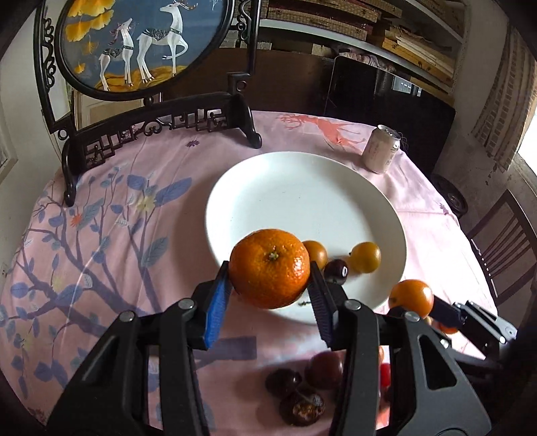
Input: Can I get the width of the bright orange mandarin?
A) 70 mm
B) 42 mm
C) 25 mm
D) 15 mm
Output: B
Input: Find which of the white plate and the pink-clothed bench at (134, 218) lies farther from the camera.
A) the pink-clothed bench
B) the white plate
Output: B
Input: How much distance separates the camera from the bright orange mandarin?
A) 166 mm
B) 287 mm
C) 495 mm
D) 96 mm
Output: D
